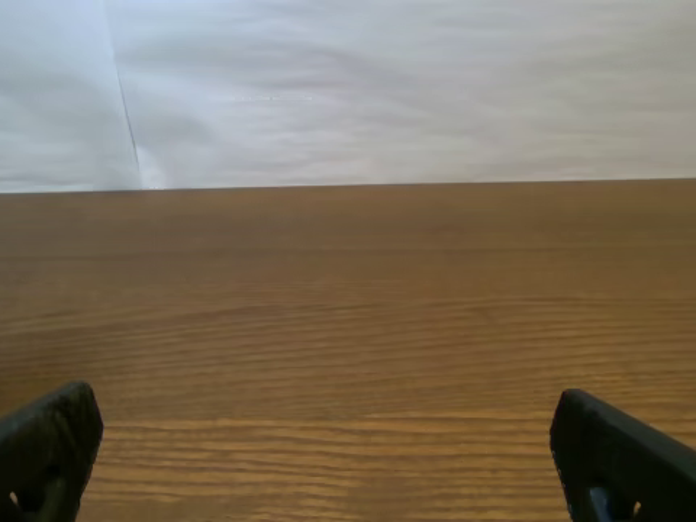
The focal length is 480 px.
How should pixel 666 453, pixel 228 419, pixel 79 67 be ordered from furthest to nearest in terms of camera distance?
pixel 79 67 → pixel 228 419 → pixel 666 453

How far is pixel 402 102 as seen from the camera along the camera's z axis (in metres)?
0.59

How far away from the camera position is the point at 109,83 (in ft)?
1.81

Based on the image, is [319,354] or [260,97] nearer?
[319,354]

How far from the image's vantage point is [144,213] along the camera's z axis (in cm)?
56.4

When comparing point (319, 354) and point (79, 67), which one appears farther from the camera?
point (79, 67)

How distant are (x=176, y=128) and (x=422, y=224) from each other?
327mm

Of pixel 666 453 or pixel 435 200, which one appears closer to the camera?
pixel 666 453

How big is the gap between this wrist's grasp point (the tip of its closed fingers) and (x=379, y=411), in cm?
23.3

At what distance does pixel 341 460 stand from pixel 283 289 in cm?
18.7

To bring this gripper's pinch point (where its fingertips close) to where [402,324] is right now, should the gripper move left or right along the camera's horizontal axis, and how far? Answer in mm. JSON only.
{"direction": "right", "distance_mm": 50}

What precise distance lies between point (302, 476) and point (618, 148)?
600 millimetres

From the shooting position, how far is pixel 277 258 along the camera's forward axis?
1.581 ft

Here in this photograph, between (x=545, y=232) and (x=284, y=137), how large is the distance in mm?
331

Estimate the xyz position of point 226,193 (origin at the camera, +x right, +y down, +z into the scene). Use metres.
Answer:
(-0.159, -0.088, 0.616)

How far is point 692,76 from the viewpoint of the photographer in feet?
1.97

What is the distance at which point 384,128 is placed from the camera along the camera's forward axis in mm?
605

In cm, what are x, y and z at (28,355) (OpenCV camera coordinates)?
(-24.8, 7.4, 35.2)

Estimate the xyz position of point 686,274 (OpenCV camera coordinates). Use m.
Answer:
(0.323, 0.013, 0.469)

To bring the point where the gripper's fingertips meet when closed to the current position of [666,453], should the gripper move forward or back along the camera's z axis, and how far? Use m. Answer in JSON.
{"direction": "back", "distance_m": 0.026}

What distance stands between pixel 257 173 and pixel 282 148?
48 millimetres

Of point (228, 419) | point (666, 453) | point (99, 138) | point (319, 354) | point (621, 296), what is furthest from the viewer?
point (99, 138)

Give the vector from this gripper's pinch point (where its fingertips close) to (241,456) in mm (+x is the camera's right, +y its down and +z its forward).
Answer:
(-60, 88, 187)

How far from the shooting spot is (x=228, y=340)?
375 millimetres

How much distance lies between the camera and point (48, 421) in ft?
0.26

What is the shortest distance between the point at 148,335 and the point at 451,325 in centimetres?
24.9

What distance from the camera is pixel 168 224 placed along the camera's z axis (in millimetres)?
543
